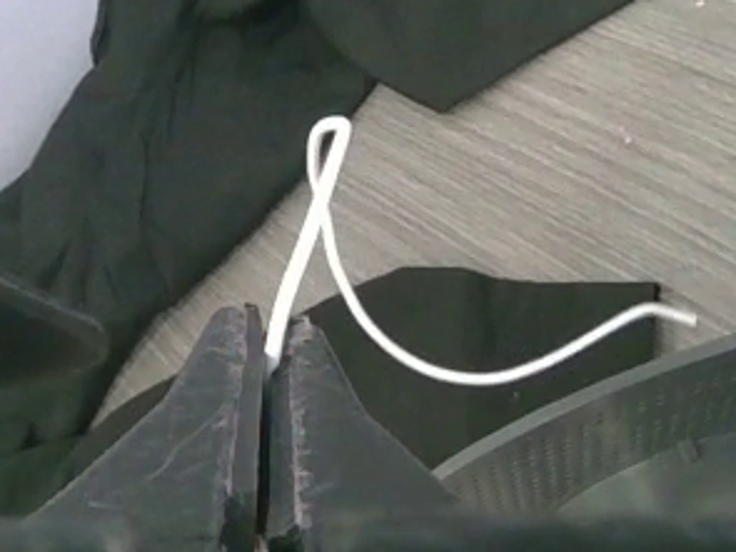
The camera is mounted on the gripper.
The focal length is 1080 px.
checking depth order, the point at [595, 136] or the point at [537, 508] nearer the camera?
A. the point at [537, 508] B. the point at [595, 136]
A
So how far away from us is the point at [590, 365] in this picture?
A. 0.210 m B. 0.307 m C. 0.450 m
C
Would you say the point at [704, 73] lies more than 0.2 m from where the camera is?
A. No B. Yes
B
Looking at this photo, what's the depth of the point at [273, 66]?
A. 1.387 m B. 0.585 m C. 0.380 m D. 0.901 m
B
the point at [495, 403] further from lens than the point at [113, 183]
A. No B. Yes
A
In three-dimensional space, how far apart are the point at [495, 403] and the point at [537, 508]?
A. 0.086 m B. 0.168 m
B
